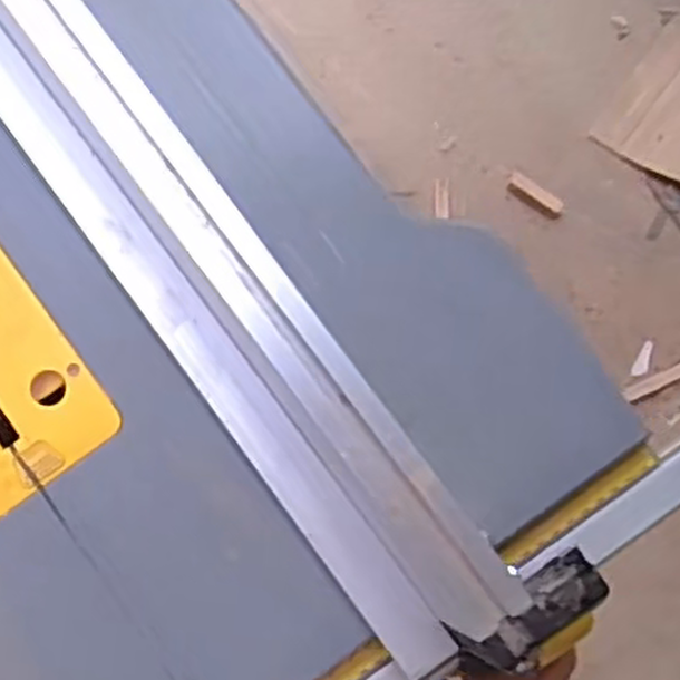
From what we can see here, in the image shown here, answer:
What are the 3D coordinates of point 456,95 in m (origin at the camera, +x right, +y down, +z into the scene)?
(0.151, -0.344, 1.366)

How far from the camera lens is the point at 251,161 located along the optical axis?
1.641ft

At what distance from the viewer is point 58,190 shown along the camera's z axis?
0.476 m

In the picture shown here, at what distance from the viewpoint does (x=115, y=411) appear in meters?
0.475

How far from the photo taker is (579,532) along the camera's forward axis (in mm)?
504

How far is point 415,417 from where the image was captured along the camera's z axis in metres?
0.496

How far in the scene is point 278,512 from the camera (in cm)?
47.2

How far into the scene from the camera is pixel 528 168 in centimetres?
136.7

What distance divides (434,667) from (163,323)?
22.7 cm

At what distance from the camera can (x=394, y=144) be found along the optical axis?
4.458ft

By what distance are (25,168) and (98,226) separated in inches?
2.06

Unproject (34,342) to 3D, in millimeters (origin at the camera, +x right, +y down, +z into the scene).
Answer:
(-170, 2, 473)

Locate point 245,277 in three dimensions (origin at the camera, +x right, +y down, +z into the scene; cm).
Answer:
(-4.6, -2.8, 41.5)

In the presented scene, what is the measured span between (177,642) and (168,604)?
21 millimetres

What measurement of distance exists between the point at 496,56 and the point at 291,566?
1058 mm

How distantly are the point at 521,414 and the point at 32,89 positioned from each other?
314 mm

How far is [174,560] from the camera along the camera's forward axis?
1.536 ft

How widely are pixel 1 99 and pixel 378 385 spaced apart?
0.849 feet
